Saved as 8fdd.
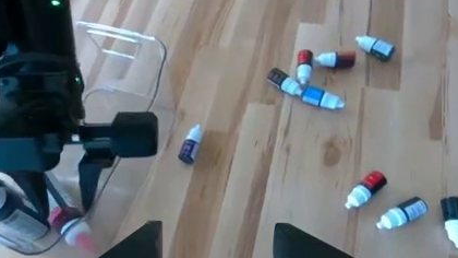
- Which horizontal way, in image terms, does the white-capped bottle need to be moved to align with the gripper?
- Left
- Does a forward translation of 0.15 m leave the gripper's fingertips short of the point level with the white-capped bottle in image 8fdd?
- Yes
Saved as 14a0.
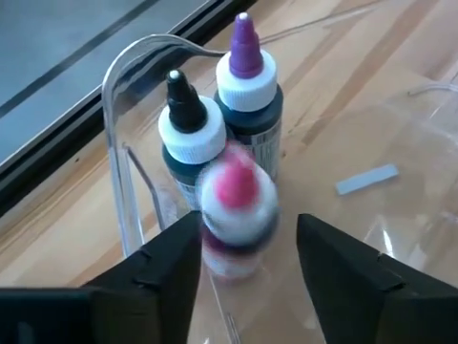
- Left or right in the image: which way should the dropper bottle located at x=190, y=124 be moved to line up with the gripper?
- Right
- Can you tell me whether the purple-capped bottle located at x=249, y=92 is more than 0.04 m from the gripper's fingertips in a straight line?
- Yes
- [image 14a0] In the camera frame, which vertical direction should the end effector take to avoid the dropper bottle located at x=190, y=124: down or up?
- Down
